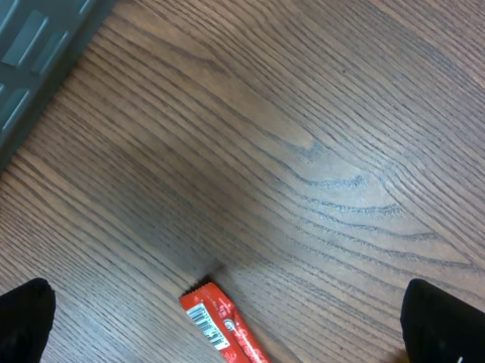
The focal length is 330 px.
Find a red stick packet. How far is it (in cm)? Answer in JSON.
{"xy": [209, 308], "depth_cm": 21.8}
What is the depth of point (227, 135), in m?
0.219
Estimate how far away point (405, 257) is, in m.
0.221
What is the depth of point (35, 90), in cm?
19.0
